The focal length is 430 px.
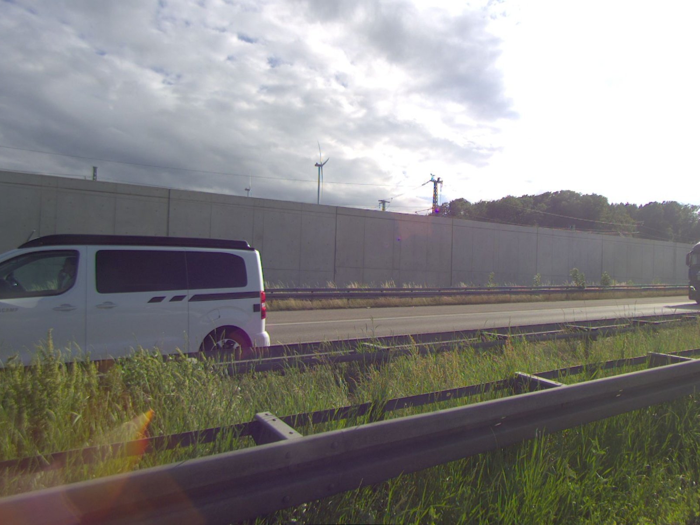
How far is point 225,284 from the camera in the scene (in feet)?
21.5

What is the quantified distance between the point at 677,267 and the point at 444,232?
37.1m

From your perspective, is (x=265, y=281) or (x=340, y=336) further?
(x=340, y=336)

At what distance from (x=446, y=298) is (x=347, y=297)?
17.6 meters

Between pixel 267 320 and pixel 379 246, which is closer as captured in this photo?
pixel 267 320

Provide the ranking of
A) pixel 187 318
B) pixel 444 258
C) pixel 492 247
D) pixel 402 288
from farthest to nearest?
1. pixel 492 247
2. pixel 444 258
3. pixel 402 288
4. pixel 187 318

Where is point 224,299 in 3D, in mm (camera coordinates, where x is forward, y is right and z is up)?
(6244, -1807, -513)

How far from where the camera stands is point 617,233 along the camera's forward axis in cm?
4440

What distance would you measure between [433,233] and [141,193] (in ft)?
64.1

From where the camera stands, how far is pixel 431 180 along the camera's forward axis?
196 ft

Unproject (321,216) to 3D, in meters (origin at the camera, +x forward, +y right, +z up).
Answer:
(27.31, -1.77, 2.78)

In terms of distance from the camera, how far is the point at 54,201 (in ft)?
66.8

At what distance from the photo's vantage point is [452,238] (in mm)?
32927

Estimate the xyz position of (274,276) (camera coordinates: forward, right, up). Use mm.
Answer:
(6640, -1165, -207)

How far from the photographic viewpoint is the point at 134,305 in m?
5.69

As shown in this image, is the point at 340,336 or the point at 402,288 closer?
the point at 340,336

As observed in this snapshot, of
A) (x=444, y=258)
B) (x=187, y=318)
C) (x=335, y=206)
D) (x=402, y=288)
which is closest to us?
(x=187, y=318)

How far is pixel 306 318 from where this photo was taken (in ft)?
22.5

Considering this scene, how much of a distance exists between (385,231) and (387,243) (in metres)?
0.76

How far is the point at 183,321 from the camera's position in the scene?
5961 millimetres

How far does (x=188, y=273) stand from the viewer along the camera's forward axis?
6001mm

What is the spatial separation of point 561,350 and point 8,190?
23.0 m

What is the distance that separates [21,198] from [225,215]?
29.9ft
